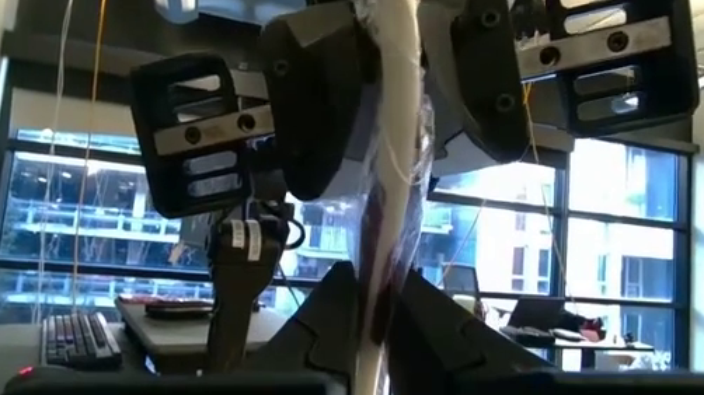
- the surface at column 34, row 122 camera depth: 120 inches.
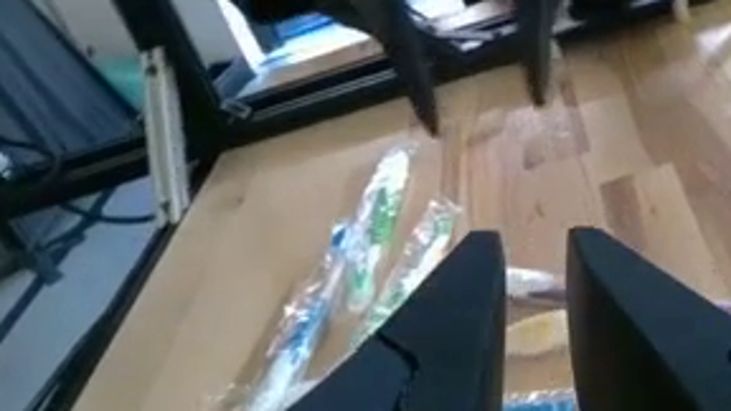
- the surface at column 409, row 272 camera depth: 18 inches.
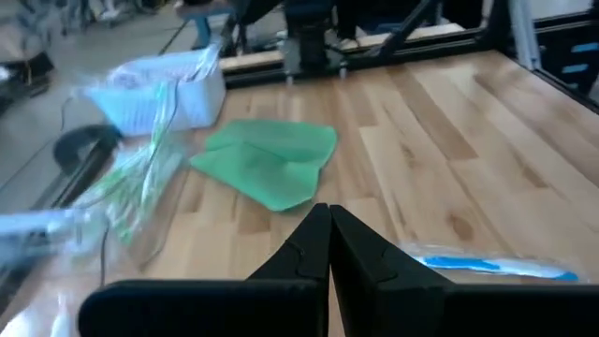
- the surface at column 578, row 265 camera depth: 10 inches.
